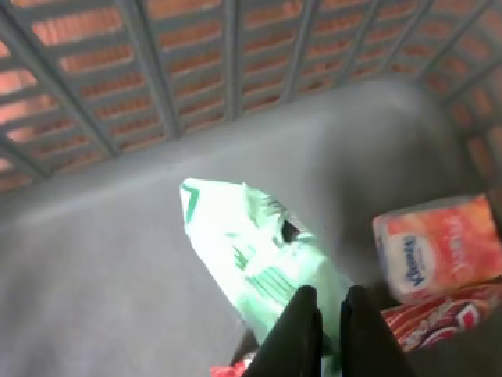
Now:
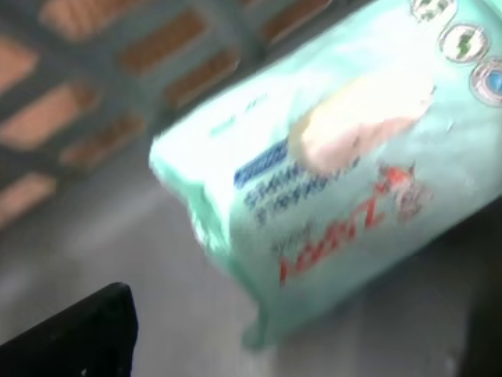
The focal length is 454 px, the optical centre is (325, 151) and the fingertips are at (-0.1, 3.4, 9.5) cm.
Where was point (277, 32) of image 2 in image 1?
[186, 112]
